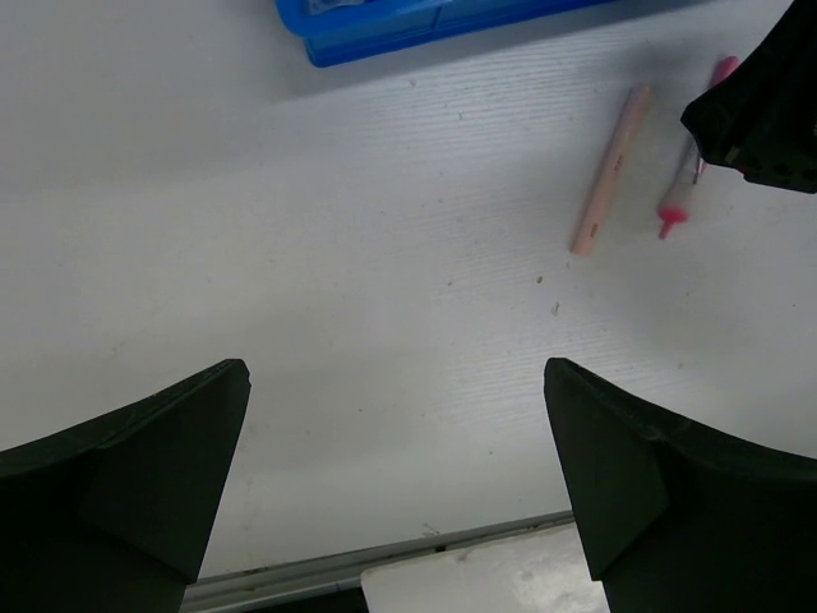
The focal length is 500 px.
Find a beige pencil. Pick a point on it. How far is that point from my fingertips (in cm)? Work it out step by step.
Where the fingertips would meet: at (392, 368), depth ≈ 14.9 cm
Beige pencil: at (636, 107), depth ≈ 36.6 cm
Forward = object depth − fingertip depth = 36.6 − 14.9 = 21.7 cm
Right of the fingertips ≈ 17.2 cm
Down from the fingertips ≈ -16.8 cm
Distance = √(forward² + right² + down²) = √(21.7² + 17.2² + (-16.8)²) = 32.4 cm
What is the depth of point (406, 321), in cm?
38.9
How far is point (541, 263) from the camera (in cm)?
38.7
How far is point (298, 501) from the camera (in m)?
0.414
